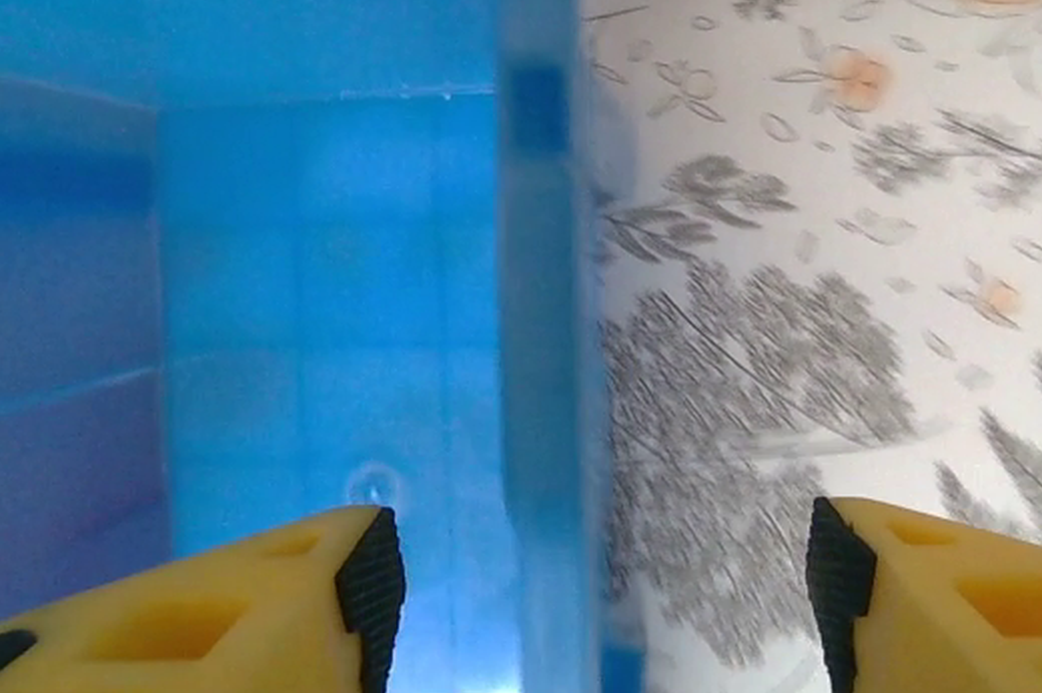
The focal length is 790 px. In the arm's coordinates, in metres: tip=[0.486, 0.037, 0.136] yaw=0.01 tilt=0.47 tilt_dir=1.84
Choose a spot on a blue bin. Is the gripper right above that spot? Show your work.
Blue bin: pixel (271, 215)
Going straight down, the gripper lands at: (610, 519)
Error right in the image ≈ -0.107 m
Error up in the image ≈ 0.046 m
Image right, in the arm's axes = (cos(yaw), sin(yaw)) = (cos(0.01), sin(0.01)) = (1.000, 0.010)
Image up, in the arm's axes = (-sin(yaw), cos(yaw)) = (-0.010, 1.000)
Move = error right · image right + error up · image up = -0.107 · (1.000, 0.010) + 0.046 · (-0.010, 1.000) = (-0.107, 0.045) m
Target = tip + move = (0.486, 0.037) + (-0.107, 0.045) = (0.379, 0.082) m
Length of the move = √((-0.107)² + 0.045²) = 0.116 m
Lined up (within 0.02 m)? 0.116 ≥ 0.02, so no
